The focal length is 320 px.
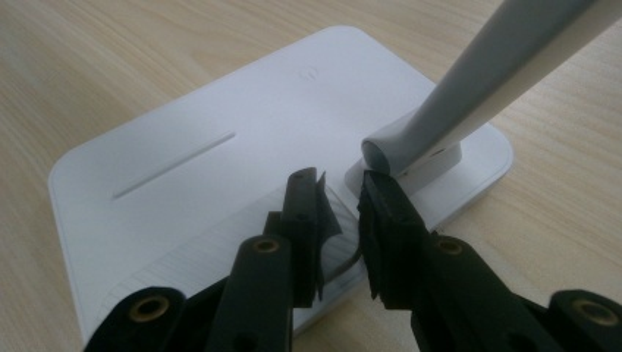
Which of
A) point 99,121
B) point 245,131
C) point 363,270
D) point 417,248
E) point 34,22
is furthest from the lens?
point 34,22

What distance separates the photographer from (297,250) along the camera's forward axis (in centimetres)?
7.7

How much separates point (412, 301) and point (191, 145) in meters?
0.11

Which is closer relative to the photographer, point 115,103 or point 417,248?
point 417,248

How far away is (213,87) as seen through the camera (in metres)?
0.16

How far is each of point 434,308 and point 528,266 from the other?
8.7cm

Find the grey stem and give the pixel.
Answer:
[499,72]

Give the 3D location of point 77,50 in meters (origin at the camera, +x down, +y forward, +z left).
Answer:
(-0.081, 0.205, 0.151)

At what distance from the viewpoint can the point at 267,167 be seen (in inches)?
5.30

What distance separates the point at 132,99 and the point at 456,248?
18.2cm

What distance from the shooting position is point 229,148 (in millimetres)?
141

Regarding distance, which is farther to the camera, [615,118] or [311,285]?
[615,118]

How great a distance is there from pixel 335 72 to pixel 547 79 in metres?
0.12

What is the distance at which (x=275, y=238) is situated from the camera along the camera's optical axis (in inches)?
2.92

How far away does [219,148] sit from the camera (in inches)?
5.59

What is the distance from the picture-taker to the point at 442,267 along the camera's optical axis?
6.5cm

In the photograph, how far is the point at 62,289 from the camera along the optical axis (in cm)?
12.8

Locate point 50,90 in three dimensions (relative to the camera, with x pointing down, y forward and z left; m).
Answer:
(-0.051, 0.187, 0.153)
